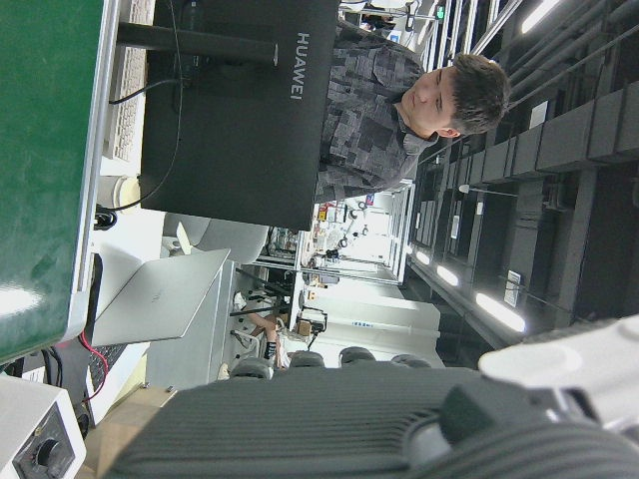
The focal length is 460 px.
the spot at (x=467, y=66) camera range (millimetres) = 1005
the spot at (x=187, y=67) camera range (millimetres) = 771
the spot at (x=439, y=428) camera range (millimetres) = 87
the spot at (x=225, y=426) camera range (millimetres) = 91
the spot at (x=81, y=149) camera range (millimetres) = 344
